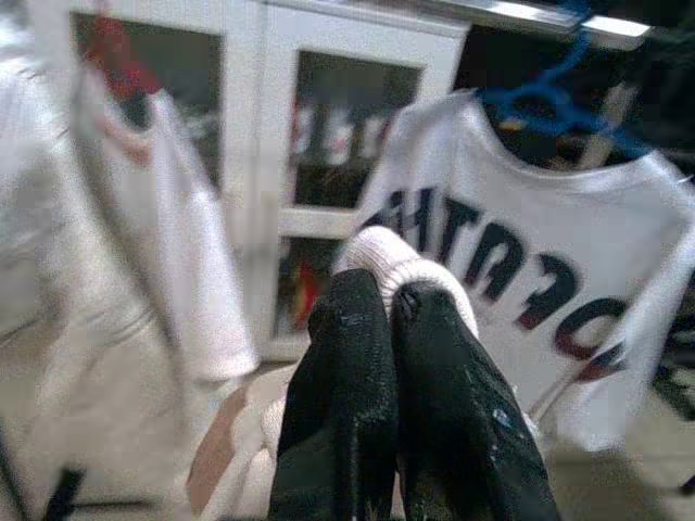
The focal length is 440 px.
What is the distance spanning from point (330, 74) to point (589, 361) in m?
0.652

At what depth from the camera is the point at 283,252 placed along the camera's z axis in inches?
39.24

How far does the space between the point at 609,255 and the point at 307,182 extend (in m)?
0.630

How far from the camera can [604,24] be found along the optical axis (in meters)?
0.393

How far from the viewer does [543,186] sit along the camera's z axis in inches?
17.43

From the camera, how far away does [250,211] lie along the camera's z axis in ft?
3.044

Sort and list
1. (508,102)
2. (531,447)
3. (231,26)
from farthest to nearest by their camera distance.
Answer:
(231,26) > (508,102) > (531,447)

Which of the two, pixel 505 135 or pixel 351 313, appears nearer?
pixel 351 313

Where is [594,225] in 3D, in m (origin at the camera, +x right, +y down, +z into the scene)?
(0.233, -0.037, 0.423)

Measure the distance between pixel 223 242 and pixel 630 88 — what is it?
0.410 meters

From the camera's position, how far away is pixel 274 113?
0.836 m

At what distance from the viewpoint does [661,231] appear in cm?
39.2

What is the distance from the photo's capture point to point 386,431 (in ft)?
0.198

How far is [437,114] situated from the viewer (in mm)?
481

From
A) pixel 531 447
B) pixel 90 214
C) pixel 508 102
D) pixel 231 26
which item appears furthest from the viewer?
pixel 231 26

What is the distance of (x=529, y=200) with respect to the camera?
1.497 feet

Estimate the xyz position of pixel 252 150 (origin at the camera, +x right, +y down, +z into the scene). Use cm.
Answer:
(-19.2, -22.0, 86.4)

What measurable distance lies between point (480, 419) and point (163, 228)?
337 mm

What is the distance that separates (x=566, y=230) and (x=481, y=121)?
0.464 ft

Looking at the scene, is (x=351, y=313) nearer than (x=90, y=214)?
Yes

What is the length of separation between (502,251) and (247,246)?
62.1 centimetres

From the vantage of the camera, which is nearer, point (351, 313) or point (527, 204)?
point (351, 313)

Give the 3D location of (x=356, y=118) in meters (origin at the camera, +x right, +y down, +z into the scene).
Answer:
(0.011, -0.287, 0.883)
